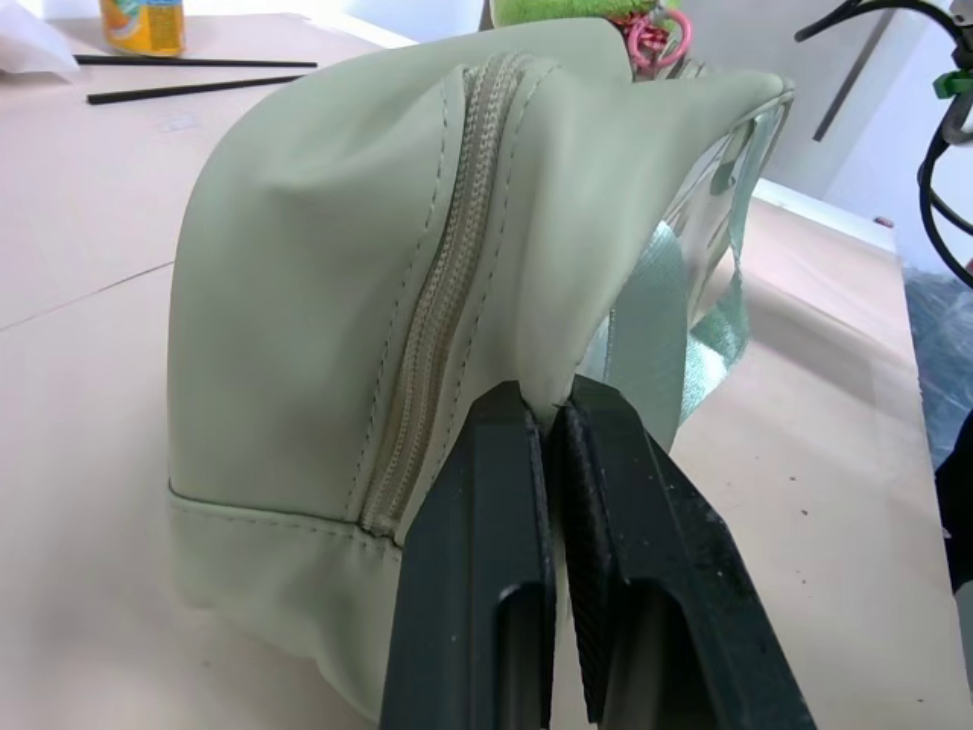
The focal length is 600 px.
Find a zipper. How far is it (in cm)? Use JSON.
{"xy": [491, 84], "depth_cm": 9.6}
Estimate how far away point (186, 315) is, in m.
0.103
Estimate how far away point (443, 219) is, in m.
0.096
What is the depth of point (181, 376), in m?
0.106
